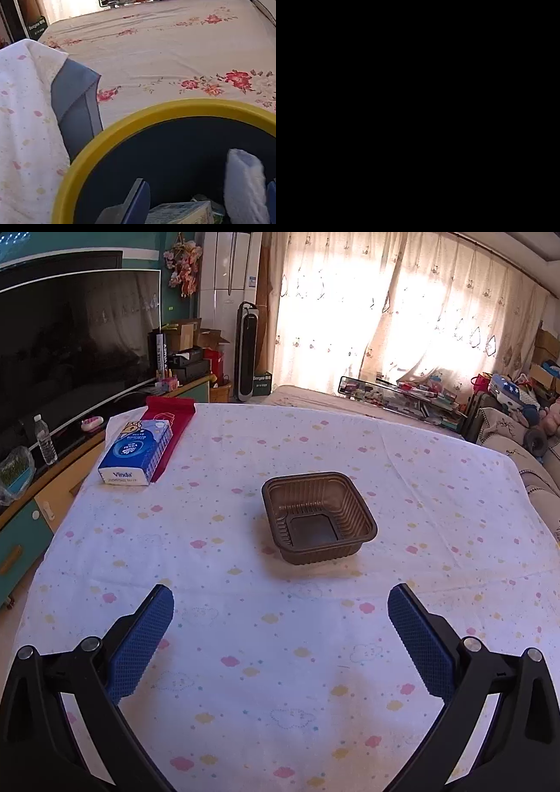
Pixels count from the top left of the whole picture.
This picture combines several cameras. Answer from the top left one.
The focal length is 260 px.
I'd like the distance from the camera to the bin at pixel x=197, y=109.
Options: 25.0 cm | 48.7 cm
25.0 cm

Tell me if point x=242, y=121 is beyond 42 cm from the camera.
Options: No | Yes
No

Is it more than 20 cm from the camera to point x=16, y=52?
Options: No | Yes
Yes

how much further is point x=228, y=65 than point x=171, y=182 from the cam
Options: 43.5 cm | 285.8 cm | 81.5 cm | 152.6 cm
81.5 cm

